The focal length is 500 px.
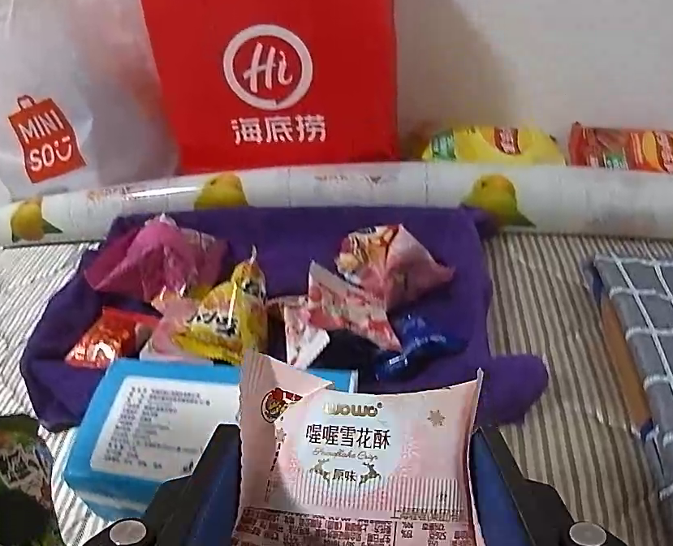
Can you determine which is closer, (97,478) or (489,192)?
(97,478)

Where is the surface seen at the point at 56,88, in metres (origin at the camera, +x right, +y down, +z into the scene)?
(-0.282, -0.189, 0.423)

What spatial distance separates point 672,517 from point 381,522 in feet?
0.742

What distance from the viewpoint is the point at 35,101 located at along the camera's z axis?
432 mm

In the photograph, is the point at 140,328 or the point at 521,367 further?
the point at 140,328

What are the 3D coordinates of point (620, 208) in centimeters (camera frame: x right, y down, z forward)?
(26.6, -6.5, 41.5)

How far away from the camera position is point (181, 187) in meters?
0.465

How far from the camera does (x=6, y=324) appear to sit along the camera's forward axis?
42.1 cm

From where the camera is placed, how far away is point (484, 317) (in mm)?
328

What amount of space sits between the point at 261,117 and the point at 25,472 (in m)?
0.392

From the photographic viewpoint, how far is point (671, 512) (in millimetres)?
213

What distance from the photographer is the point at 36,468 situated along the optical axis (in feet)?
0.497

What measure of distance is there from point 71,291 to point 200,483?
0.360 metres

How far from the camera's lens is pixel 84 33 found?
1.334 feet

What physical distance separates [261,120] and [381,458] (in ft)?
1.378

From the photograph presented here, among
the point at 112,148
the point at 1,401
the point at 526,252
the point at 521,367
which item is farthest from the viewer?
the point at 112,148

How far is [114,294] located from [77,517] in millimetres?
207

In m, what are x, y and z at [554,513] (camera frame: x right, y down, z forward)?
(0.038, 0.042, 0.074)

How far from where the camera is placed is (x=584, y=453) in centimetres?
27.1

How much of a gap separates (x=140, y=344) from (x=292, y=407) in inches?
11.39

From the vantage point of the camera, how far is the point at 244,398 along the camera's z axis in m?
0.117

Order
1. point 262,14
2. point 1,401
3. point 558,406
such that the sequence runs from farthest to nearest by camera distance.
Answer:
1. point 262,14
2. point 1,401
3. point 558,406

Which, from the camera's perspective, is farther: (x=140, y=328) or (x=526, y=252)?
(x=526, y=252)
